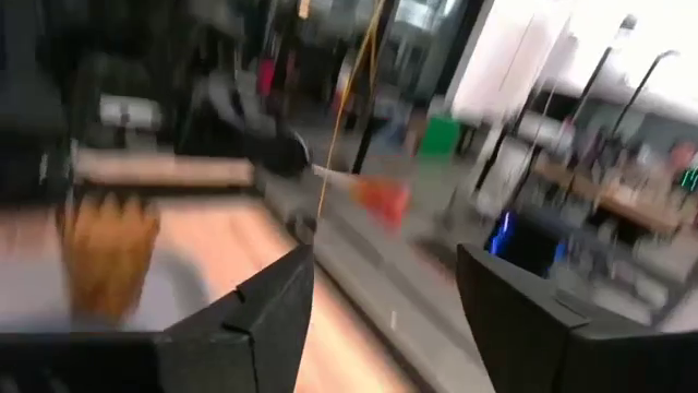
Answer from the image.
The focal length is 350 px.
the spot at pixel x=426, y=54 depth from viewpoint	4482 millimeters
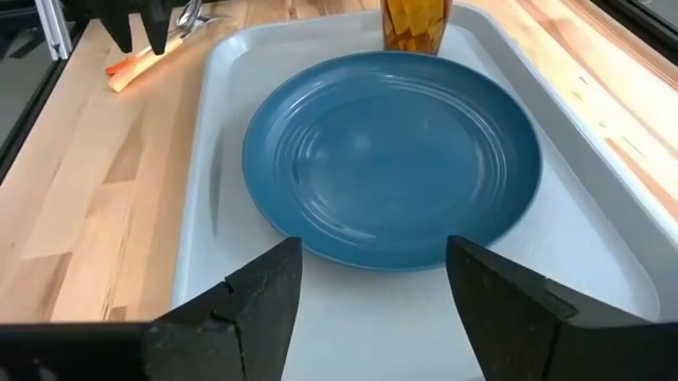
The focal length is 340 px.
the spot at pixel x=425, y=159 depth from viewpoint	305 millimeters
